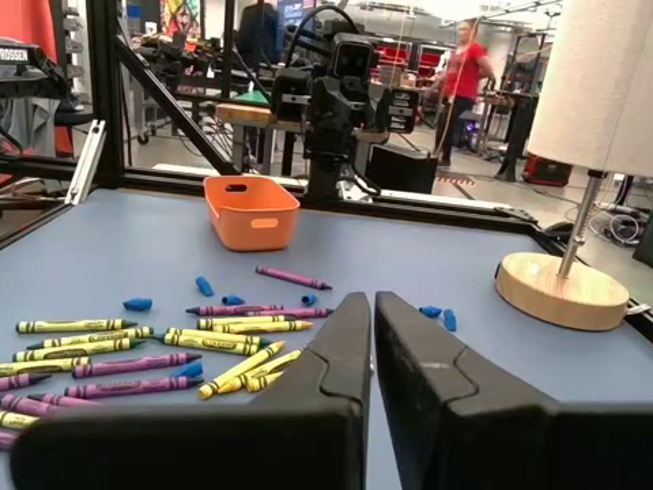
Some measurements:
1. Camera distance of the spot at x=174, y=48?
222.6 cm
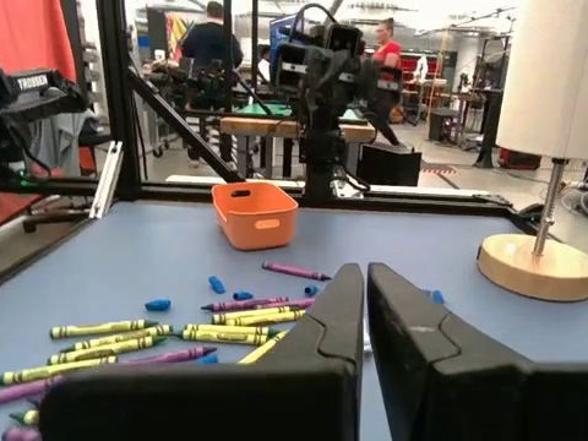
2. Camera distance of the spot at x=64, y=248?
56.5 cm
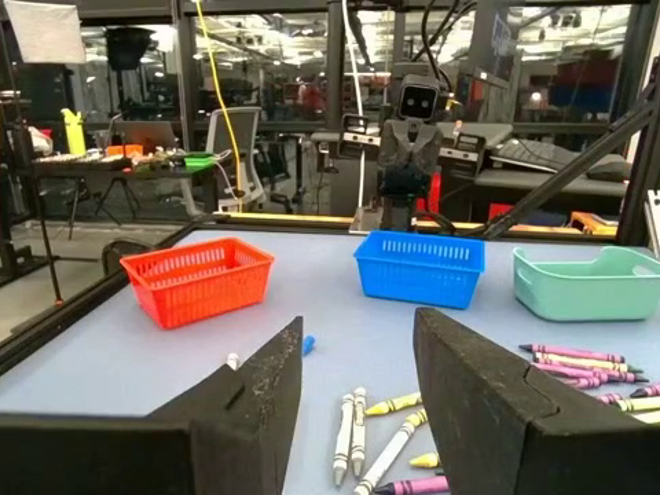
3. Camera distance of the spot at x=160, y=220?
365.6 cm
